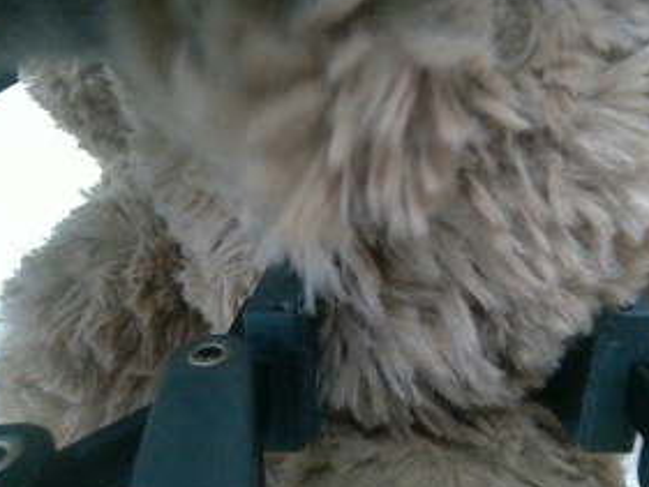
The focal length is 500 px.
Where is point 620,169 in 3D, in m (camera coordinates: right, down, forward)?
(0.037, -0.009, 0.059)

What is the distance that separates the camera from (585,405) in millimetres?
70

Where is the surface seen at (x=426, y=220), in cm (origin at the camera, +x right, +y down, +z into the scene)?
(1.3, -0.3, 6.3)

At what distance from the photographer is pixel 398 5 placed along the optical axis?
60 millimetres

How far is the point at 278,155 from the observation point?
2.54 inches

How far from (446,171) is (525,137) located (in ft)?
0.063

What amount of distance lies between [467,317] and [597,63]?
0.039 meters

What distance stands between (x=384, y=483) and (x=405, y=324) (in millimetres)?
24

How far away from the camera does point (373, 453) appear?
0.247ft

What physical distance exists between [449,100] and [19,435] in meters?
0.064

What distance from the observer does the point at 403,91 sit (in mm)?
60

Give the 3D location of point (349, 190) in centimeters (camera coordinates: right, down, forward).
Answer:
(0.3, -0.7, 6.4)

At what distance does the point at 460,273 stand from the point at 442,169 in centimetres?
2.1

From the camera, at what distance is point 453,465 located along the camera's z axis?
2.85 inches

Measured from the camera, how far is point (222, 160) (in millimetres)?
67

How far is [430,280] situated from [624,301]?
2.7 centimetres

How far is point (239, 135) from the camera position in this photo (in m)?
0.065

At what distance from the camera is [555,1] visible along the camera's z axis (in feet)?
0.197
